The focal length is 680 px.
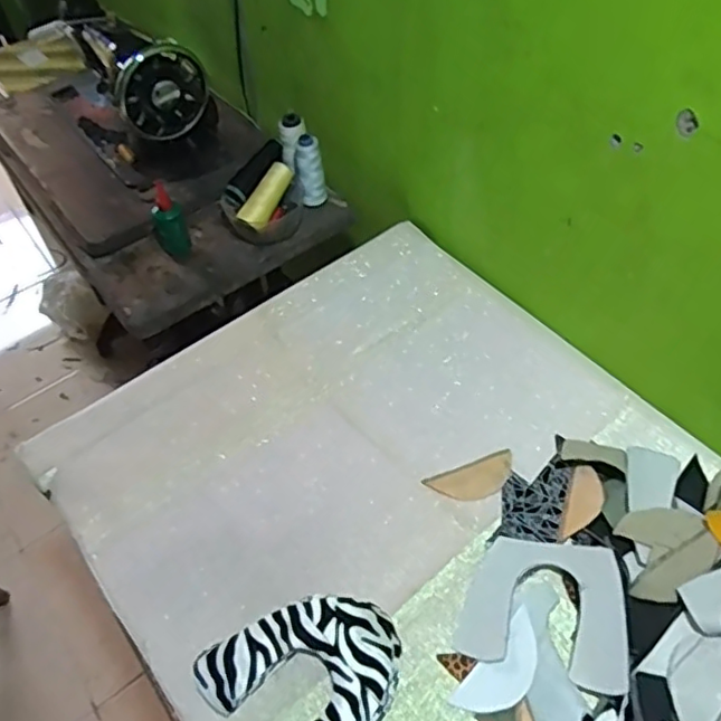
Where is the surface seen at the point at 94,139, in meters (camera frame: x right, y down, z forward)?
(-0.462, -0.385, 1.161)

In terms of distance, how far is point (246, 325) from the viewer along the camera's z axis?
89.7 cm

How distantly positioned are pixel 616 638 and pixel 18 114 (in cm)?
124.6

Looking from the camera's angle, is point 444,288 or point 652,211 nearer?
point 652,211

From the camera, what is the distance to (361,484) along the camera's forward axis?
0.759 m

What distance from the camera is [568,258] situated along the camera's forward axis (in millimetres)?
768

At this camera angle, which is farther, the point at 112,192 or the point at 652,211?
the point at 112,192

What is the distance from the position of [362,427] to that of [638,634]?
35.5 centimetres

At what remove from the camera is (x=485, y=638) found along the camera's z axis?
64.3 centimetres

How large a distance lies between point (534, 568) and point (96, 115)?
105.5cm

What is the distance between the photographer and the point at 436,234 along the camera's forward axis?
0.968 meters

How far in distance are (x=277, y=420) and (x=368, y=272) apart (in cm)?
24.9

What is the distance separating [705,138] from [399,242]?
0.470 m

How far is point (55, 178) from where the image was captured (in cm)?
113.2

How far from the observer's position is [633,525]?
0.675m

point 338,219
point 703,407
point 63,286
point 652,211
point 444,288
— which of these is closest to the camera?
point 652,211

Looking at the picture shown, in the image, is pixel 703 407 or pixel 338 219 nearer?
pixel 703 407

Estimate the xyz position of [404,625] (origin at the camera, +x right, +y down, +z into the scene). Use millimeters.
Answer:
(42, 256, 666)

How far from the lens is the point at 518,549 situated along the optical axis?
69.4 cm

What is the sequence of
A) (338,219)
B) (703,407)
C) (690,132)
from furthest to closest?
(338,219) > (703,407) > (690,132)

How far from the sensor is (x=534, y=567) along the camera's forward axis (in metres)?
0.680

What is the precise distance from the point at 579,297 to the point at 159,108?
2.156 ft

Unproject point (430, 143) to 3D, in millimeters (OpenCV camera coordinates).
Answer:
(93, -286, 882)
